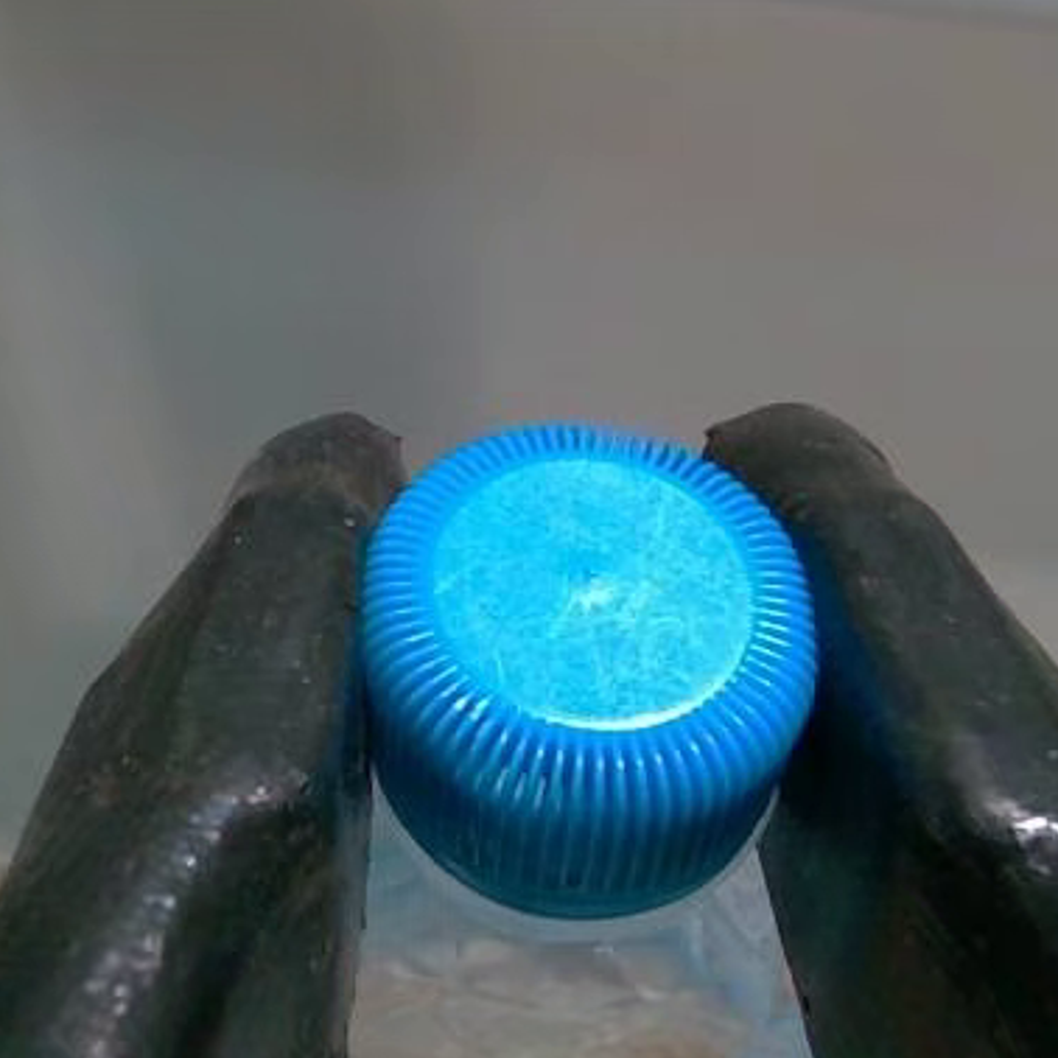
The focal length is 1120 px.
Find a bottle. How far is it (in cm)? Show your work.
Position in the image: (589, 659)
Opposite edges: (371, 742), (788, 751)
Apparent size = √((788 − 371)² + (751 − 742)²) = 417 px
Actual size ≈ 2.6 cm
Depth = focal length × actual size / apparent size = 1120 × 2.6 / 417 = 7.0 cm
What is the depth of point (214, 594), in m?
0.068
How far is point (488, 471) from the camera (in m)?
0.077
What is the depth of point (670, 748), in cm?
6.5
